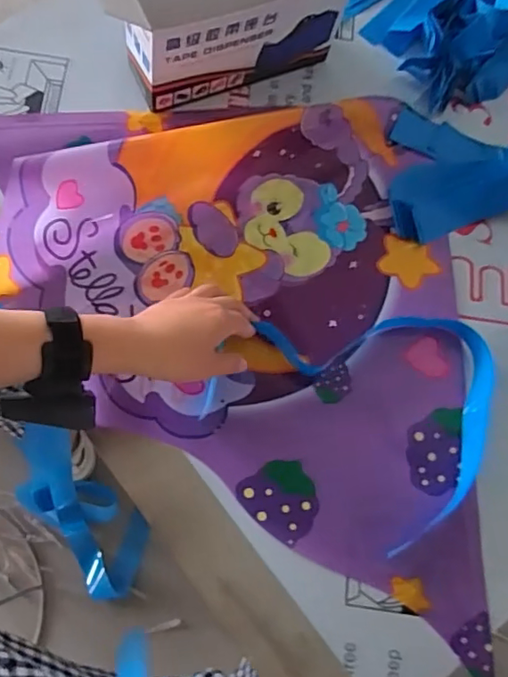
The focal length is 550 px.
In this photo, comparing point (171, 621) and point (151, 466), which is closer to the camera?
point (151, 466)

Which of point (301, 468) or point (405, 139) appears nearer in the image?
point (301, 468)

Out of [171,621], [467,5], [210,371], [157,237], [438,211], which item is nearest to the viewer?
[210,371]

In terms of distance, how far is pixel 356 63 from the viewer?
693 millimetres

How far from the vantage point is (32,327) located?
35.1 cm

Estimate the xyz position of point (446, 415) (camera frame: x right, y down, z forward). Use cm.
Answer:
(17.7, 7.8, 55.5)

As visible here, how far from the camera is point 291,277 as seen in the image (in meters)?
0.576

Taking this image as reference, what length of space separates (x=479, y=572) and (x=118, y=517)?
57.0 centimetres

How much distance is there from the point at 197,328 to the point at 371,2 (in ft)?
1.683

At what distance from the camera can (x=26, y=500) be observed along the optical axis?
848 millimetres

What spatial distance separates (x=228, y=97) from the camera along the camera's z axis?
64.3cm

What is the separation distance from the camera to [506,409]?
0.570 metres

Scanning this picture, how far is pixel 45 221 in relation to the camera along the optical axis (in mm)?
507

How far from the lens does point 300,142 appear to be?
604 mm

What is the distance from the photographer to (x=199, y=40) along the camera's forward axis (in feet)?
1.798

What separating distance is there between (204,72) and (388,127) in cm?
20.7

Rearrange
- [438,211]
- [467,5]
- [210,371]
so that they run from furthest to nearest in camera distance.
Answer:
1. [467,5]
2. [438,211]
3. [210,371]

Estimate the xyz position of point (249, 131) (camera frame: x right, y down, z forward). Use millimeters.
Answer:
(-11, -202, 574)

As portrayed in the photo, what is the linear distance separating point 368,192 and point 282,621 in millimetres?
442

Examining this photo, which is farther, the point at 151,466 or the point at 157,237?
the point at 157,237

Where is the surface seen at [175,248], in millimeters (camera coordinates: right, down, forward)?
(-86, -89, 566)

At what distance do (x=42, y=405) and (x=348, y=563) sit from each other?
0.988ft

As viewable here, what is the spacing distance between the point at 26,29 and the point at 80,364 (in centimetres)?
44.5
